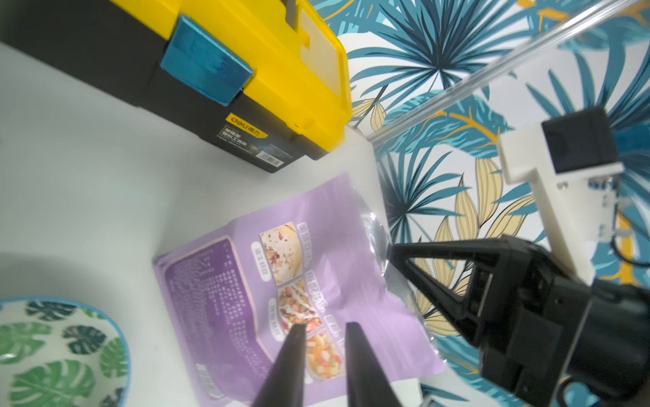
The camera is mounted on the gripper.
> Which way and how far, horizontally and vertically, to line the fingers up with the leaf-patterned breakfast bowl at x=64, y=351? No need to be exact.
20 cm left; 9 cm down
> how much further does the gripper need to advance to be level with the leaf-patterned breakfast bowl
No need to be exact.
5 cm
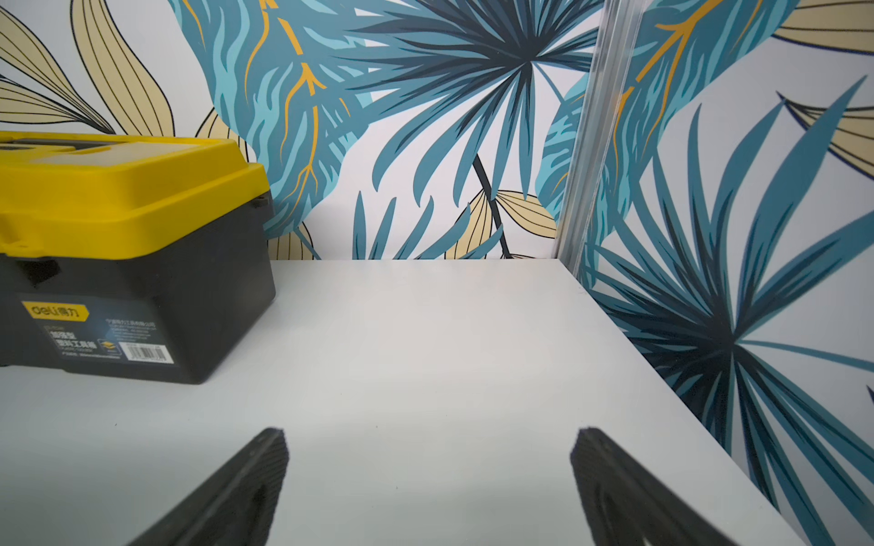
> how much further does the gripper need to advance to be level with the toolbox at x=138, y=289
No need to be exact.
12 cm
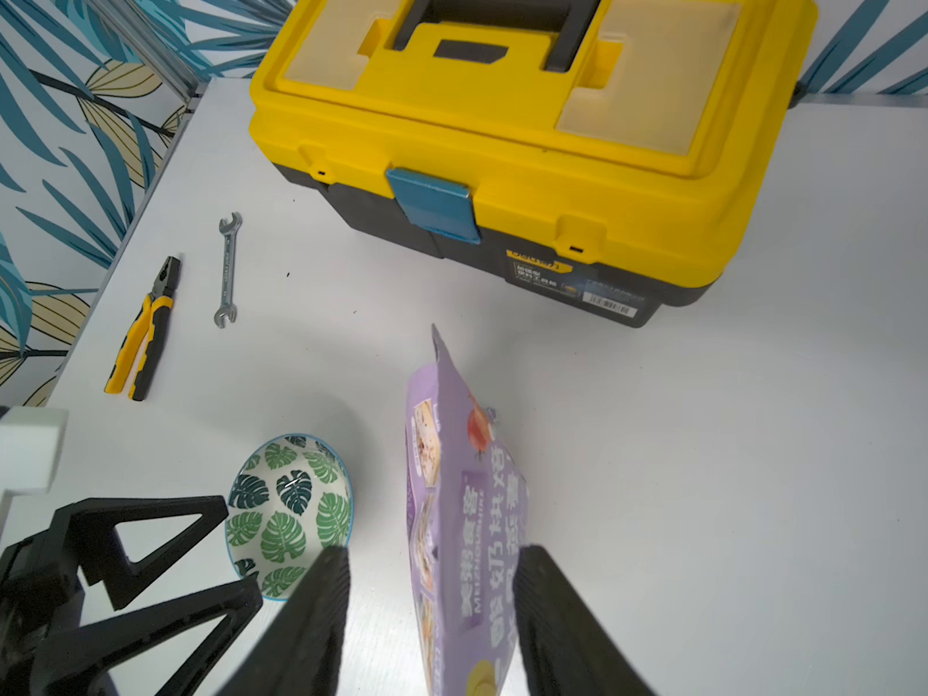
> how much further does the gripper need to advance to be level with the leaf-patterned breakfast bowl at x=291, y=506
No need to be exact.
21 cm
